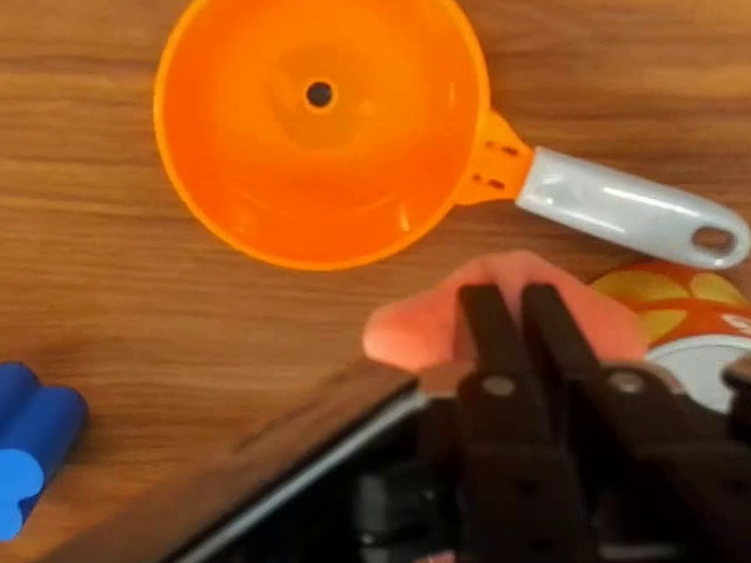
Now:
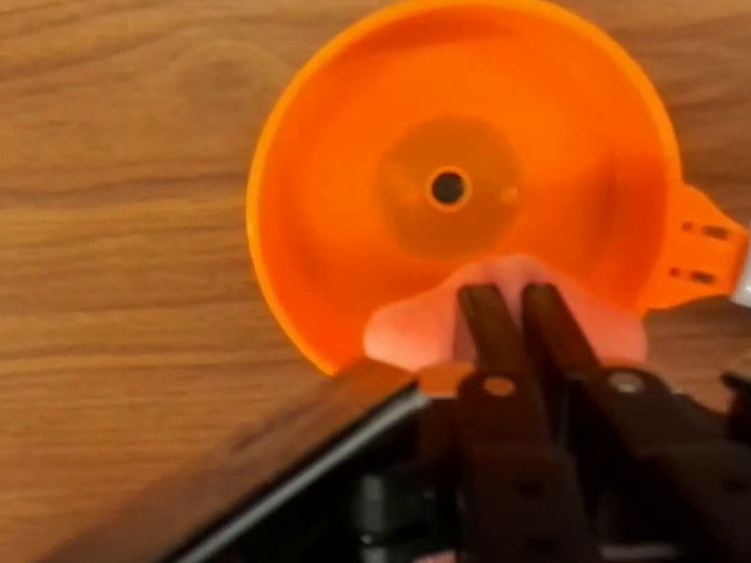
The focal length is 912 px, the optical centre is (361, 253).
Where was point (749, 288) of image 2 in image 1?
[527, 196]
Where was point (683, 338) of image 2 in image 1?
[486, 234]
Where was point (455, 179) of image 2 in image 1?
[326, 88]
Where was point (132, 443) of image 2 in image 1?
[45, 274]
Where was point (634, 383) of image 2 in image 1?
on the gripper
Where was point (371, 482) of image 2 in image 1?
on the gripper
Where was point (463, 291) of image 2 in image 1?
on the gripper
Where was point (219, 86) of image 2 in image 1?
out of view
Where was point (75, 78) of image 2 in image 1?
out of view
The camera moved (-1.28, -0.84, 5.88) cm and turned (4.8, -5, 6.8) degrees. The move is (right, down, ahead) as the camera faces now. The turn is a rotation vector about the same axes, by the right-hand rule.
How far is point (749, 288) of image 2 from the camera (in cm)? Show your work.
In image 1: (527, 196)
Lens distortion: small
Without the rotation = (527, 196) rotated by (-4.8, 5, -6.8) degrees = (607, 248)
Shift in x = 607 − 749 = -142 px
Pixels from centre = 607 − 361 = 246 px
Depth = (focal length × move right − pixels from centre × move ahead) ÷ shift = (912 × (-1.28) − 246 × 5.88) ÷ (-142) = (-1167.36 − 1446.48) ÷ (-142) = -2613.84 ÷ (-142) = 18.4 cm
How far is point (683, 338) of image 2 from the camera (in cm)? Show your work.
In image 1: (486, 234)
Lens distortion: small
Without the rotation = (486, 234) rotated by (-4.8, 5, -6.8) degrees = (570, 291)
Shift in x = 570 − 683 = -113 px
Pixels from centre = 570 − 361 = 209 px
Depth = (focal length × move right − pixels from centre × move ahead) ÷ shift = (912 × (-1.28) − 209 × 5.88) ÷ (-113) = (-1167.36 − 1228.92) ÷ (-113) = -2396.28 ÷ (-113) = 21.2 cm
